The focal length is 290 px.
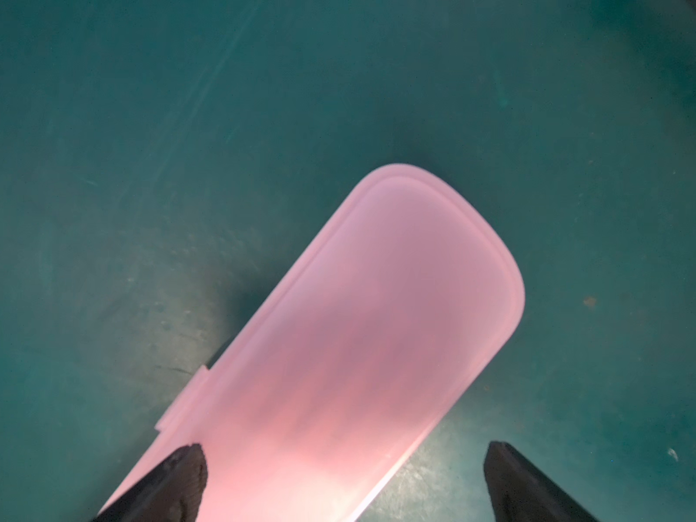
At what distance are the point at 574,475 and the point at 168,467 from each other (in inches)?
6.55

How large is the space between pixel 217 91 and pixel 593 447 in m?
0.204

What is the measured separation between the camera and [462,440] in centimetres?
12.0

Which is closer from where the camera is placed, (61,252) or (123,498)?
(123,498)

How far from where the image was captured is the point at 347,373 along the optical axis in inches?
4.18

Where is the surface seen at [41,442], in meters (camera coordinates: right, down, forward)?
(-0.113, 0.062, 0.102)

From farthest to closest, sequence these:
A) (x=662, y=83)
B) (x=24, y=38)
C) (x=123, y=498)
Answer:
(x=662, y=83), (x=24, y=38), (x=123, y=498)

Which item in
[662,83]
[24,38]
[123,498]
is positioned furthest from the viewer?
[662,83]

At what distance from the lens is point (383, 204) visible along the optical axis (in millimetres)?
106

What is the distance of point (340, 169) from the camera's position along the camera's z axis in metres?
0.105

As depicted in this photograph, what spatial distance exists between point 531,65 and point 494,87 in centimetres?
1.5

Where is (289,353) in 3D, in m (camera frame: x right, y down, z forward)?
(-0.021, 0.032, 0.104)

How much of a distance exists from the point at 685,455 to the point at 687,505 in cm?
2.8

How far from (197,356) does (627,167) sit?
0.177 metres

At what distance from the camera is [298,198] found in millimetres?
105

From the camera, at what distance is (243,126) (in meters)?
0.101

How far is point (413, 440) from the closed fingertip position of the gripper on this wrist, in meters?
0.036

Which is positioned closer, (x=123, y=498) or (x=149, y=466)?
(x=123, y=498)

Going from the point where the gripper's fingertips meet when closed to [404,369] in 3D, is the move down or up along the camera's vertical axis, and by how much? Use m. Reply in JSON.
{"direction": "up", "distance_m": 0.018}

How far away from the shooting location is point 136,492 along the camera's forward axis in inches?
2.62

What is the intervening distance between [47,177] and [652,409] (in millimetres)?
254

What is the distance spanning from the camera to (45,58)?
94 millimetres

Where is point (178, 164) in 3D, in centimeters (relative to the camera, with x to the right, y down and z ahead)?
(-5.7, -3.0, 10.0)

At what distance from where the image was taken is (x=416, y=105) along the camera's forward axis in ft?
0.350

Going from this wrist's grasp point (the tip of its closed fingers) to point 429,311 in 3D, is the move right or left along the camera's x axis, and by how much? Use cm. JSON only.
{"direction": "right", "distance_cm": 3.1}

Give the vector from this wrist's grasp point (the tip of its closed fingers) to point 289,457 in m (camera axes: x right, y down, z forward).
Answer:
(-0.022, 0.012, 0.014)
